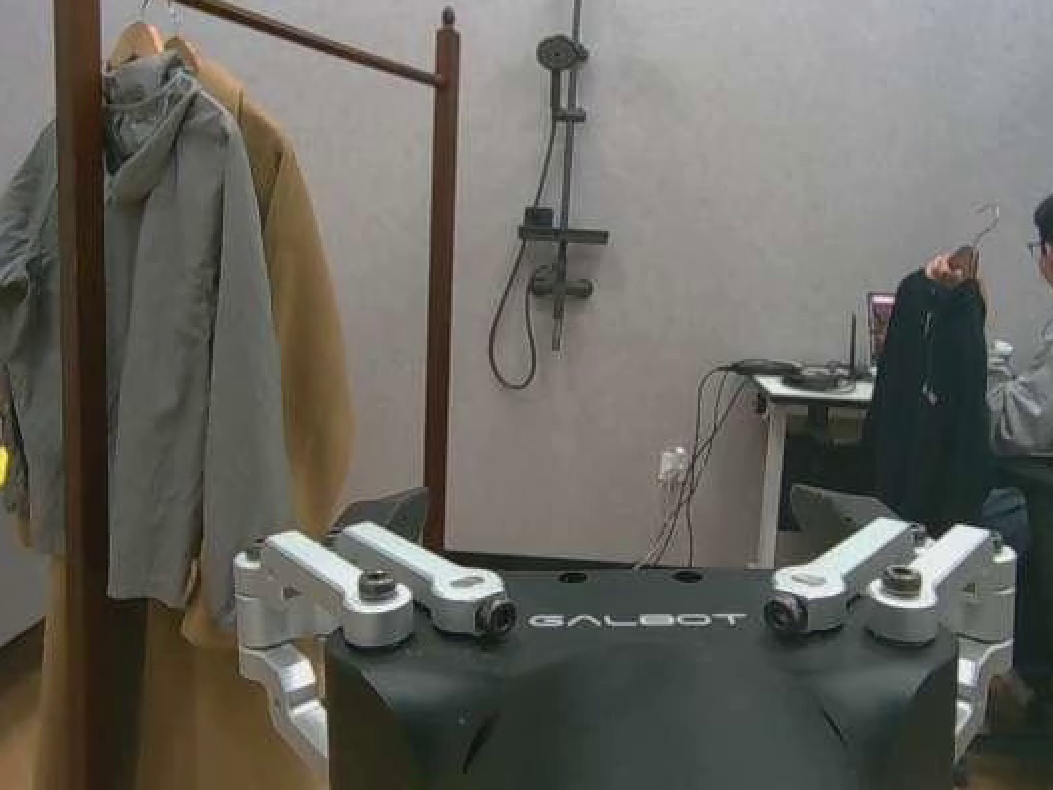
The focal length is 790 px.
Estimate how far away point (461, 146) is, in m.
2.491
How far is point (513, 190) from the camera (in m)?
2.498
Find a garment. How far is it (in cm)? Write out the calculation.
Location: (928, 401)
Edge pixels: (872, 393), (986, 388)
Size in the image = √((986 − 872)² + (393 − 388)²) = 114 px
Actual size ≈ 24.1 cm
Depth = focal length × actual size / size in the image = 790 × 24.1 / 114 = 167.0 cm
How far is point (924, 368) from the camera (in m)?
1.573
